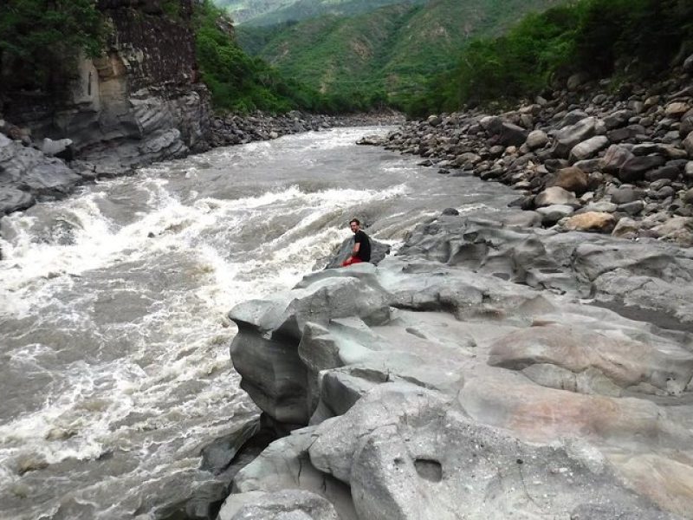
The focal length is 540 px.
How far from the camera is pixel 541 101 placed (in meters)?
22.6

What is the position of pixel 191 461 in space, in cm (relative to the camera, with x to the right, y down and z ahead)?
(-186, 243, 655)

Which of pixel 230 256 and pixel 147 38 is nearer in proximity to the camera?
pixel 230 256

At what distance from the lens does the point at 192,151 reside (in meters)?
32.0

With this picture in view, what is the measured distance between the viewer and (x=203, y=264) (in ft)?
42.0

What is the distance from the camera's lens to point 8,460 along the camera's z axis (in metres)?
6.64

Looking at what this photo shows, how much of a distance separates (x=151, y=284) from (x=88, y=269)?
2.21 metres

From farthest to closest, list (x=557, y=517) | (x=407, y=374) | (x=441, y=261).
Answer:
(x=441, y=261) → (x=407, y=374) → (x=557, y=517)

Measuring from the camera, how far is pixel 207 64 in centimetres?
4990

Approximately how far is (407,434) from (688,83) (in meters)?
15.9

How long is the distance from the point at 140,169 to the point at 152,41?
8.66 metres

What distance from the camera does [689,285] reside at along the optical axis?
7749 mm

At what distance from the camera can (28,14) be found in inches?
863

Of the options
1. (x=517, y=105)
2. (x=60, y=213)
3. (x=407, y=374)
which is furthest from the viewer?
(x=517, y=105)

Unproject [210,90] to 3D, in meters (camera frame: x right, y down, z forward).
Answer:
(-10.65, -13.24, 42.49)

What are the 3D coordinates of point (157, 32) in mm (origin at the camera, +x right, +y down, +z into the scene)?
(-10398, -12502, 29938)

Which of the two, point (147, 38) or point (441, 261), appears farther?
point (147, 38)

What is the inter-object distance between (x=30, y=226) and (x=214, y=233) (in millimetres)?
5024

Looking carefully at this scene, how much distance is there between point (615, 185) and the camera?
1304 cm

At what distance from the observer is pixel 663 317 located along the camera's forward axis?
6861 millimetres

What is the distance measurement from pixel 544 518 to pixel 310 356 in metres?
2.92

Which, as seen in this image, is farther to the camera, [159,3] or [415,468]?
[159,3]

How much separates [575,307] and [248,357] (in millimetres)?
4088
